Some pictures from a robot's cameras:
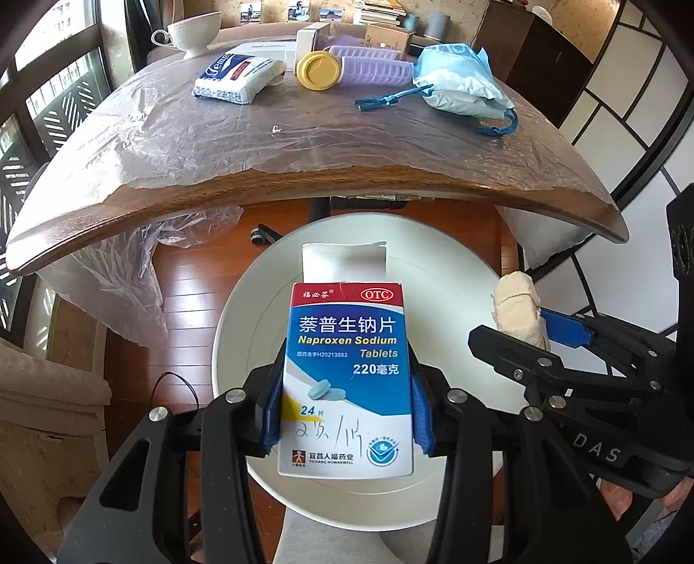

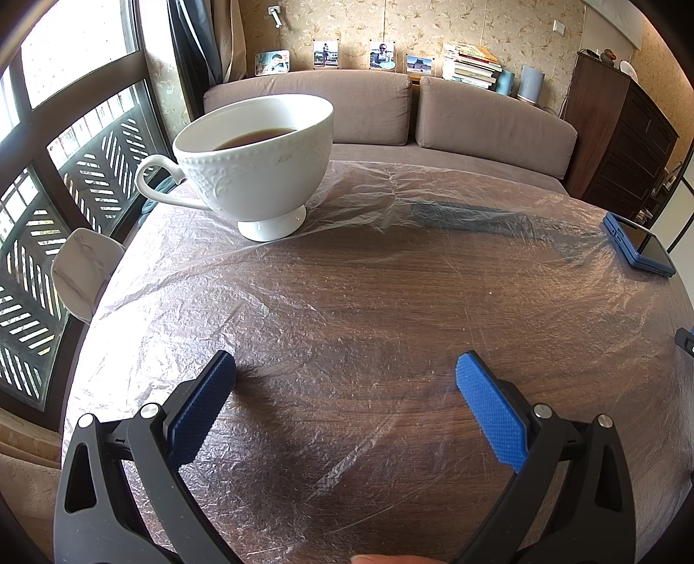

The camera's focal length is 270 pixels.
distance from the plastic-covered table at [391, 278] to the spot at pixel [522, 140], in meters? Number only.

1.384

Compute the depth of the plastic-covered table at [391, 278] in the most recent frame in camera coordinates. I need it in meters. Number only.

0.141

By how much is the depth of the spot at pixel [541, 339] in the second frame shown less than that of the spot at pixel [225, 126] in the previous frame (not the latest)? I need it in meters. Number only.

0.025

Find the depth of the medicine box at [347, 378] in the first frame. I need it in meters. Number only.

0.088

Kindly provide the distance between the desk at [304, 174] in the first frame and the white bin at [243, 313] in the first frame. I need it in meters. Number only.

0.131

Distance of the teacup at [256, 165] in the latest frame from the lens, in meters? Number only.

0.097

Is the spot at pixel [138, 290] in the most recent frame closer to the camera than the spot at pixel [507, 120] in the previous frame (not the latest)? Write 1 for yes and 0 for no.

1

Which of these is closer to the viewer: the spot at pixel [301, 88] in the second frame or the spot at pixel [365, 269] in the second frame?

spot at pixel [365, 269] in the second frame

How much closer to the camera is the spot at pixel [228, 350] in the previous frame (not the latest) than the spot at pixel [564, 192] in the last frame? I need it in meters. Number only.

0.817

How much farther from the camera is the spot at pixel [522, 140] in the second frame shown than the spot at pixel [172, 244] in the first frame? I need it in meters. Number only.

0.440

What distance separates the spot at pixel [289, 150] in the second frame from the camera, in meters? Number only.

0.098

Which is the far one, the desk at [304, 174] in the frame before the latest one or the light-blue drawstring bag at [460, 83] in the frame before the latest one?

light-blue drawstring bag

